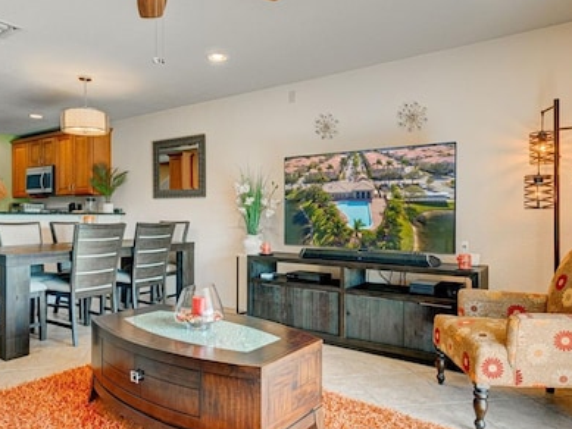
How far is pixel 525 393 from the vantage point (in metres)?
2.79

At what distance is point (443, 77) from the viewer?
12.5 ft

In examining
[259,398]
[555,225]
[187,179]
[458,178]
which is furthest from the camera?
[187,179]

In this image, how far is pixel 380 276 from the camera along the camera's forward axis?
3.91 m

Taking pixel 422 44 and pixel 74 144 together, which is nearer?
pixel 422 44

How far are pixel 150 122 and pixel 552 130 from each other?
434cm

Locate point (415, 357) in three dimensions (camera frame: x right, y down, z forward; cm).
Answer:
(91, 102, 330)

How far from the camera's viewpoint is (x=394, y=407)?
99.2 inches

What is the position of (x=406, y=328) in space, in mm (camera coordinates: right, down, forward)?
(856, 825, 3344)

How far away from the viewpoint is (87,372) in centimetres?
282

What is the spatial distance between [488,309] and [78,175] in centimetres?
538

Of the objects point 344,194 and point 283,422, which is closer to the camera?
point 283,422

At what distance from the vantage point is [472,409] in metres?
2.52

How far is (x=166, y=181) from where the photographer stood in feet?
18.3

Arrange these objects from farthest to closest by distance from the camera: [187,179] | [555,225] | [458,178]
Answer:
[187,179] → [458,178] → [555,225]

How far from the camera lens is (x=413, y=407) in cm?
253

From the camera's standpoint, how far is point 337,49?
144 inches

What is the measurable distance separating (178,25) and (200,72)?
1045mm

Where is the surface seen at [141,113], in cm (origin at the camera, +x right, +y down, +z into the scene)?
(-188, -131, 564)

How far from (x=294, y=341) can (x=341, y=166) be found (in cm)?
235

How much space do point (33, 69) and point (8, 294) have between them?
6.78 feet

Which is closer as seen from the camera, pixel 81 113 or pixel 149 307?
pixel 149 307

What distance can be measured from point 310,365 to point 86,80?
3604 mm
